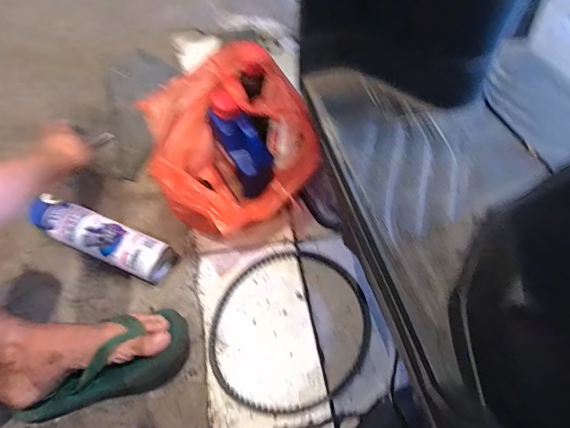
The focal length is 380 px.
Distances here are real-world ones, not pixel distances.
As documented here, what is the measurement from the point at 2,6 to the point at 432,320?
1210 mm

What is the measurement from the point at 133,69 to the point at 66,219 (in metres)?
0.405

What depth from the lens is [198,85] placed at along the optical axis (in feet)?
1.954

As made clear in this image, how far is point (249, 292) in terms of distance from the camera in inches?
25.94

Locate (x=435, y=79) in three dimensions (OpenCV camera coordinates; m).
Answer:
(0.195, -0.174, 0.488)

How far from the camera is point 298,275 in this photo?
0.673m

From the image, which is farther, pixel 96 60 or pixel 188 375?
pixel 96 60

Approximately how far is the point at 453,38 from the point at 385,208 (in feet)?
0.787

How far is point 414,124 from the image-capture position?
0.479 meters

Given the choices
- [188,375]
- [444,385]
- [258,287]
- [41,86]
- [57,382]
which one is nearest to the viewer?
[444,385]

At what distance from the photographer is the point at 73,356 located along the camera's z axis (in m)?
0.486

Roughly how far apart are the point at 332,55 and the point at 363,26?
5.4 cm

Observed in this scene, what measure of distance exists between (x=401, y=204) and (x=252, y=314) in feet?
1.147

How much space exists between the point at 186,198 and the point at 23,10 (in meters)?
0.812

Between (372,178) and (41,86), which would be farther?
(41,86)

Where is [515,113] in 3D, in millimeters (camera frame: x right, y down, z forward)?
(308, -134, 503)

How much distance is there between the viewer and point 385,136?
46.5 cm

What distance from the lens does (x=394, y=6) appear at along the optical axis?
0.490 m

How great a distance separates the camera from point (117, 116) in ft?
2.546

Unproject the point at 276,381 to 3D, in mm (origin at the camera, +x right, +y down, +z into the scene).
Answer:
(-13, 260, 586)

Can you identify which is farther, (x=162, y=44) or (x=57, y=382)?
(x=162, y=44)

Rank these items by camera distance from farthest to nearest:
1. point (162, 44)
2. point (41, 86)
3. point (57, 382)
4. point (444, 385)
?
1. point (162, 44)
2. point (41, 86)
3. point (57, 382)
4. point (444, 385)

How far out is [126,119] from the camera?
778 mm
